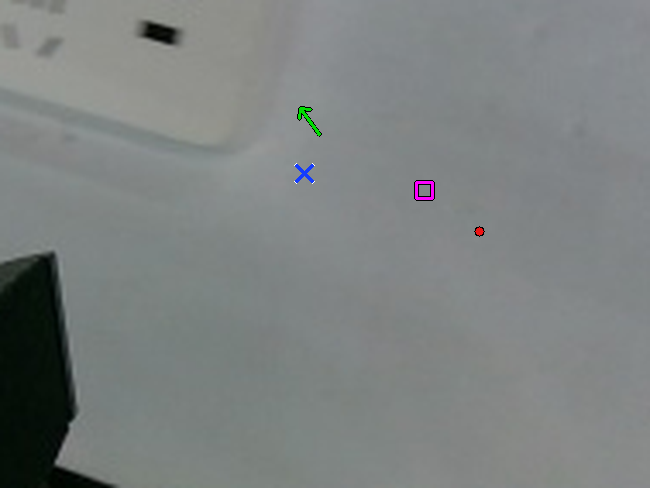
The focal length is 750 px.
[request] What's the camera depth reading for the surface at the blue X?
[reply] 25.3 centimeters
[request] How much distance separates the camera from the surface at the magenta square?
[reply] 24.8 centimeters
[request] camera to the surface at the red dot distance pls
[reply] 24.7 centimeters
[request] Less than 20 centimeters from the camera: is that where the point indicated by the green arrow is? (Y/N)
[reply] N
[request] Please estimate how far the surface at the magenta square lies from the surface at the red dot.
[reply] 2.2 centimeters
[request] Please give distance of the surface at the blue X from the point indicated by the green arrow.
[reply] 2.2 centimeters
